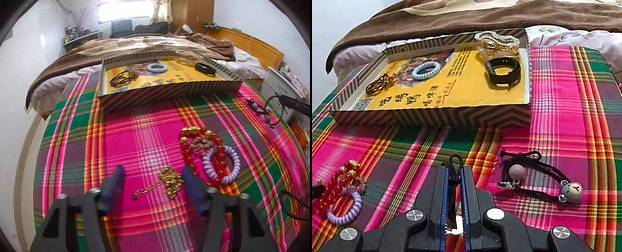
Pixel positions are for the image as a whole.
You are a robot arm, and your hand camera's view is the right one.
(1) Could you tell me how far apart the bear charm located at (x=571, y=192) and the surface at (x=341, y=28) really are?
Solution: About 183.2 cm.
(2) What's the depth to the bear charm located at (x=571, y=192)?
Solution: Roughly 16.1 cm.
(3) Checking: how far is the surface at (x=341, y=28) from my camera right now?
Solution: 137.0 cm or so.
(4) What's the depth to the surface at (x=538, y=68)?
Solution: About 32.6 cm.
